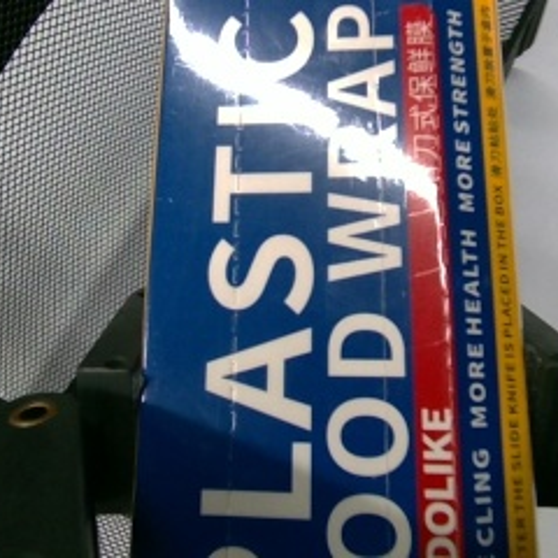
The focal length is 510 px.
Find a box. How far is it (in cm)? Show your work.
Pixel: (335, 431)
Endpoints: (149, 279), (514, 279)
Size in pixels = 514 − 149 = 365 px
Real size ≈ 5.3 cm
Distance from the camera = focal length × real size ÷ size in pixels = 510 × 5.3 ÷ 365 = 7.4 cm
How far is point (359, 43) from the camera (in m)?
0.081
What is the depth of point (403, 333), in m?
0.071
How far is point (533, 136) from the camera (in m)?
0.253
